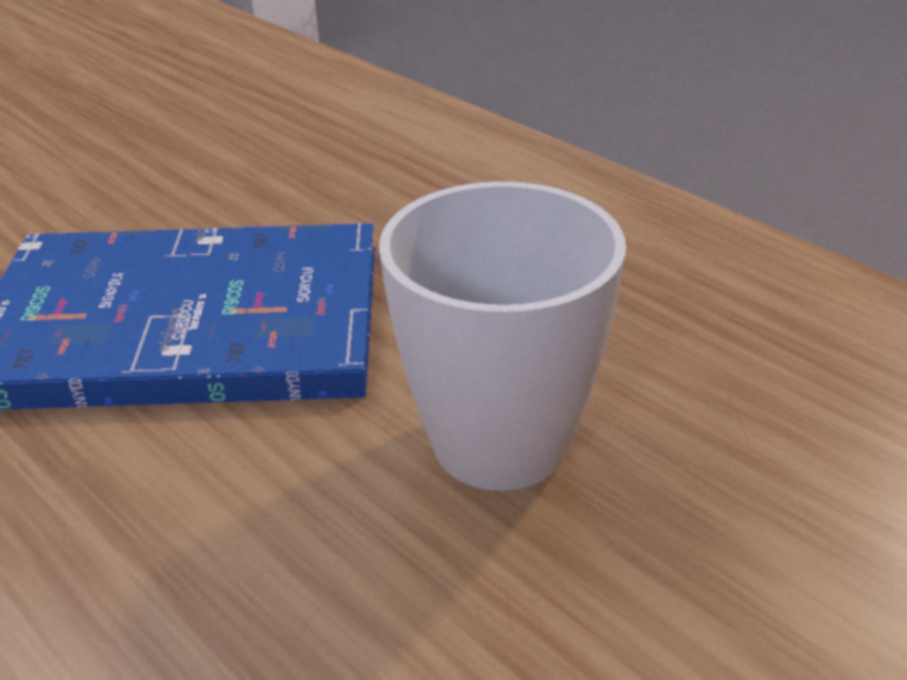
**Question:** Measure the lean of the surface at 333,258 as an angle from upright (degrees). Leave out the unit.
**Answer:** 90

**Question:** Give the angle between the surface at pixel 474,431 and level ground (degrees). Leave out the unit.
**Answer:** 79

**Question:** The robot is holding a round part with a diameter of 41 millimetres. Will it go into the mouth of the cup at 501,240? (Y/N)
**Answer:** Y

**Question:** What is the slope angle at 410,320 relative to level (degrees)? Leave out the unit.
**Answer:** 85

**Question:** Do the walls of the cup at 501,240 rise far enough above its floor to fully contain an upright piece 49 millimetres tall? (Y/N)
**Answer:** Y

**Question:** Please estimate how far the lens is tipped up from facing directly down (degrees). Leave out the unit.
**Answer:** 53

